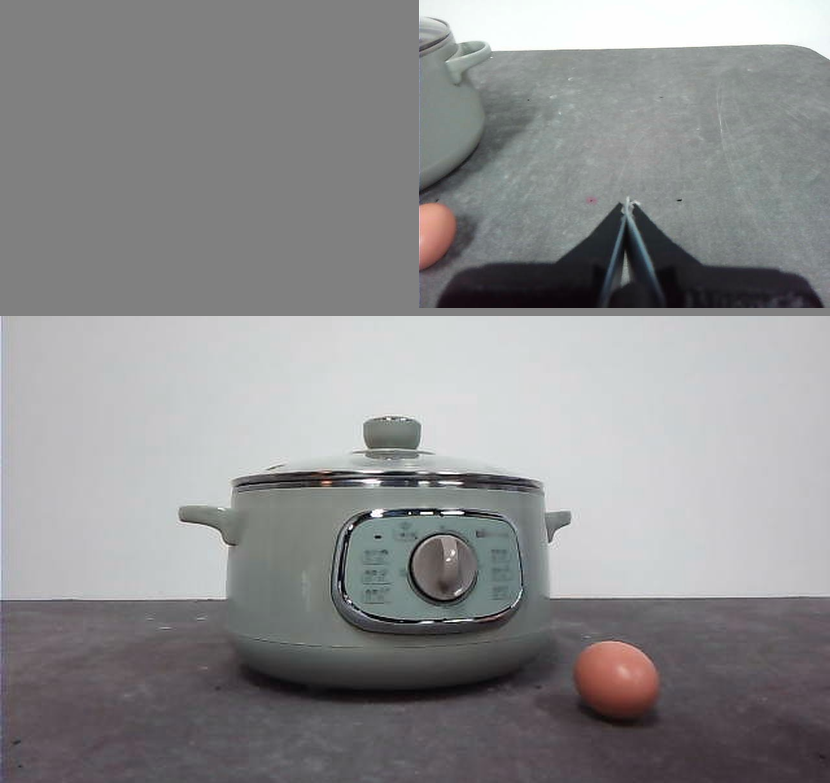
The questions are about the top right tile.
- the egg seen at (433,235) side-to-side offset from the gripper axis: 15.2 centimetres to the left
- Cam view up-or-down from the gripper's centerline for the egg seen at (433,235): down
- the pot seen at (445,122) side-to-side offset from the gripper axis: 18.3 centimetres to the left
